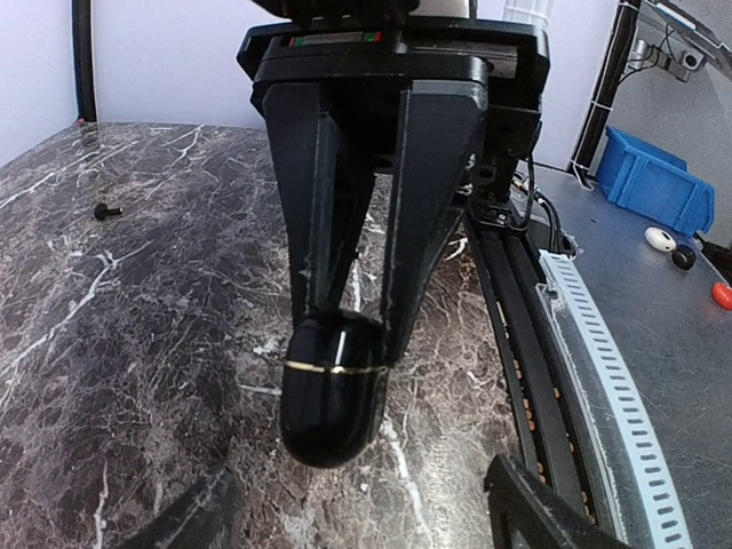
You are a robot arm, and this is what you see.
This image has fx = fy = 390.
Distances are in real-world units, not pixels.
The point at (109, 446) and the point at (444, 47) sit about 0.25 meters from each other.
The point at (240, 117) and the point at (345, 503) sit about 0.68 meters from each other.
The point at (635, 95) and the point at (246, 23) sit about 0.88 meters from each other.
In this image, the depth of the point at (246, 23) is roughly 0.57 meters.
